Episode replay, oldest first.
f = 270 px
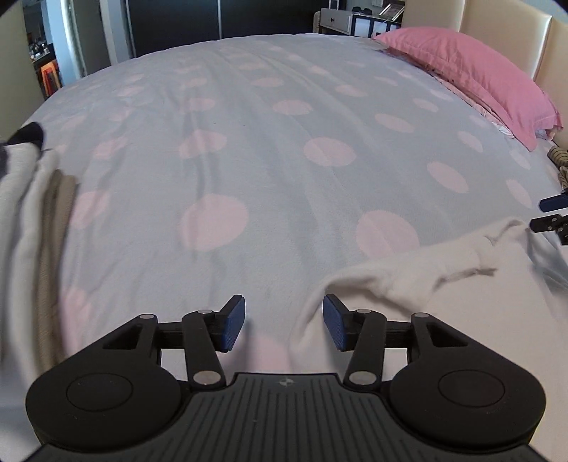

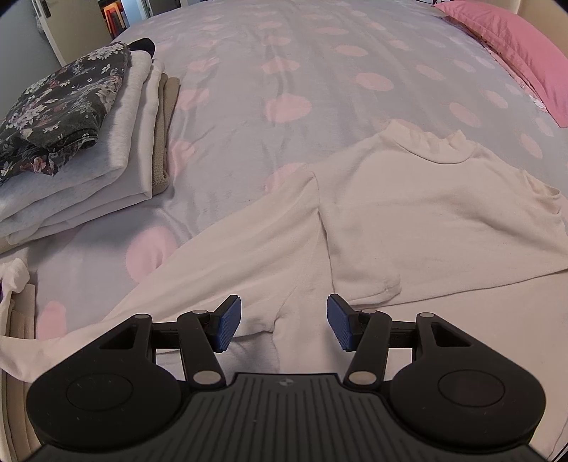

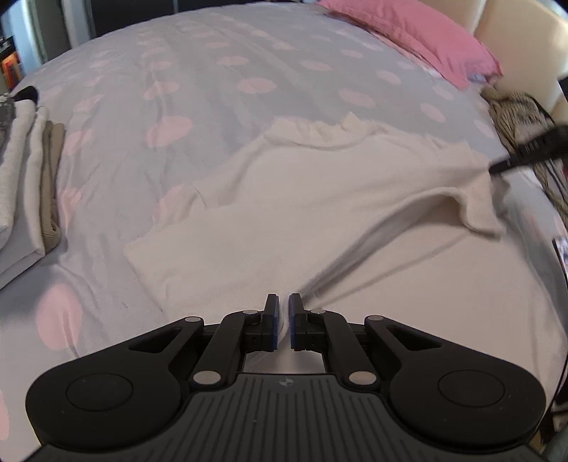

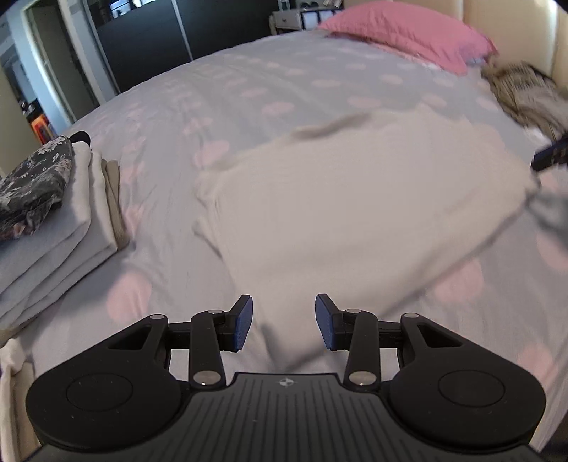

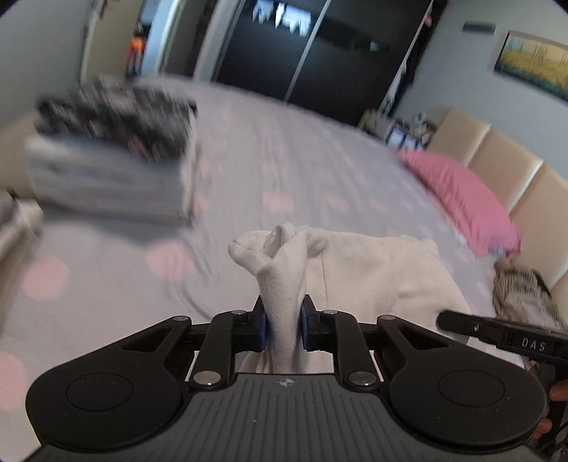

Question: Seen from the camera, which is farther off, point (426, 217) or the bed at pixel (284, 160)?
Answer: Point (426, 217), it's more distant.

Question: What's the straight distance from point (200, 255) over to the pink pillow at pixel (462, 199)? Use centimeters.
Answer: The distance is about 111.5cm.

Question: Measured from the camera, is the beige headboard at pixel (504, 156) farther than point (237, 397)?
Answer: yes

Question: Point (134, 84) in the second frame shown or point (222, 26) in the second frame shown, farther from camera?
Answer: Point (222, 26) in the second frame shown, it's more distant.

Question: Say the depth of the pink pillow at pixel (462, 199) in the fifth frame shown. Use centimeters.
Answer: About 98.5cm from the camera.

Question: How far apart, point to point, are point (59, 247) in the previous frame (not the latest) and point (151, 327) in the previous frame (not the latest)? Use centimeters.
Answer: They're about 25.6cm apart.

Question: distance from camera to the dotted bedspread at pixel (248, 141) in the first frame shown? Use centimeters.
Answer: 35.1cm from the camera.

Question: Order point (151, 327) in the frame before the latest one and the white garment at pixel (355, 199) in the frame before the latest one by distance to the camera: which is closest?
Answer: It's point (151, 327) in the frame before the latest one.

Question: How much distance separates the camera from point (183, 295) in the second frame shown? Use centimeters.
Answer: I'd say 23.9cm.

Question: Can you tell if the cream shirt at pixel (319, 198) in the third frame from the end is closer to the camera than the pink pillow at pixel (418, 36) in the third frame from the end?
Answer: yes

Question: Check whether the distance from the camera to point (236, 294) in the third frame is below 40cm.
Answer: yes

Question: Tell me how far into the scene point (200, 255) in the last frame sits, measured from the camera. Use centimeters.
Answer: Point (200, 255) in the last frame sits about 36.4cm away.

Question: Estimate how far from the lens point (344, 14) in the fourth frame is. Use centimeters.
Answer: It's roughly 88.0cm from the lens.

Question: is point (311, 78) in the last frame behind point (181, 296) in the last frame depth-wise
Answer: yes

